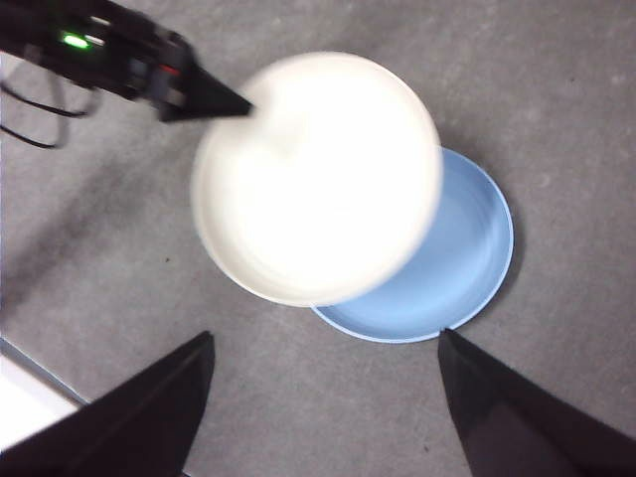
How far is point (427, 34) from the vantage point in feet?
1.774

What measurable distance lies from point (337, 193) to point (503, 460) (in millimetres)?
285

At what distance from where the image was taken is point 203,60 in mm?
620

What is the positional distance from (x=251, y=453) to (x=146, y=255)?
0.239m

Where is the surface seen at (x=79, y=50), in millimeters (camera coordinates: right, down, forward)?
(-164, -124, 298)

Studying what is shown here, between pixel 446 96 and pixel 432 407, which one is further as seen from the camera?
pixel 446 96

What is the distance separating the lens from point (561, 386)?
1.106 ft

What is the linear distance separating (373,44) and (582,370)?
0.424 meters

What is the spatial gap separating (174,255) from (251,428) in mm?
201

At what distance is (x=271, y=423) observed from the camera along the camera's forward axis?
1.233ft

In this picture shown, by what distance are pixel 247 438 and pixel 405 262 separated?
20.3cm

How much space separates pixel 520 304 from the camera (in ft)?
1.223

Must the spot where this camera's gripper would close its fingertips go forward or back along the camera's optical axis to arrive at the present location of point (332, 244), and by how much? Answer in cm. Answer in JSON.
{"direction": "forward", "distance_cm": 22.8}

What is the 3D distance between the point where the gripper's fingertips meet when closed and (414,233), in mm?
219

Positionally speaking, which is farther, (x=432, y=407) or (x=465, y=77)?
(x=465, y=77)

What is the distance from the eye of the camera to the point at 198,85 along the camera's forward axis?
33.8 cm

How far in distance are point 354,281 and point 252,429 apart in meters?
0.159

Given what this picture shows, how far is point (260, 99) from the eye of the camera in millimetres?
369

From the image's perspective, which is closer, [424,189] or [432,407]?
[424,189]

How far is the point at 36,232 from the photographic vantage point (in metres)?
0.547

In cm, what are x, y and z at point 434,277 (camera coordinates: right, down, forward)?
(9.7, 3.6, 39.8)

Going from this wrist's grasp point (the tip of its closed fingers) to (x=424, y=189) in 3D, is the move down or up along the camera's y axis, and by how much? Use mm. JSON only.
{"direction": "up", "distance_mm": 65}

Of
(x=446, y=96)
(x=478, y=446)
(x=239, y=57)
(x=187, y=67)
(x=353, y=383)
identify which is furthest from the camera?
(x=239, y=57)

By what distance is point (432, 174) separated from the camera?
32.6cm

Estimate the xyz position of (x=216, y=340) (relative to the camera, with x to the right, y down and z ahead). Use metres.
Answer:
(-0.103, 0.097, 0.423)

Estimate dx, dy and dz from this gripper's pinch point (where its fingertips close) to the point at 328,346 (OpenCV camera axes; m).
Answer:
(0.001, 0.067, 0.272)

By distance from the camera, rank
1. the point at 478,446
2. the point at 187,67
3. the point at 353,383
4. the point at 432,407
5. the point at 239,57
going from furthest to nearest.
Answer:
the point at 239,57 → the point at 353,383 → the point at 432,407 → the point at 187,67 → the point at 478,446
